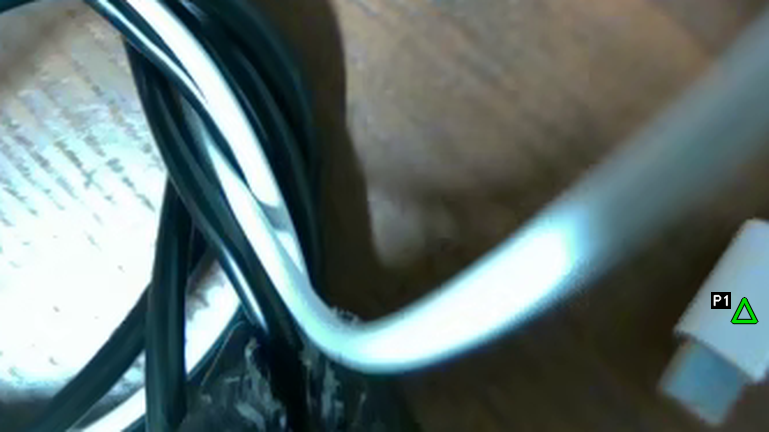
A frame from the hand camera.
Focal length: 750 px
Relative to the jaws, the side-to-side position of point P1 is 5.3 cm to the right.
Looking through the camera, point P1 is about 8.5 cm away.
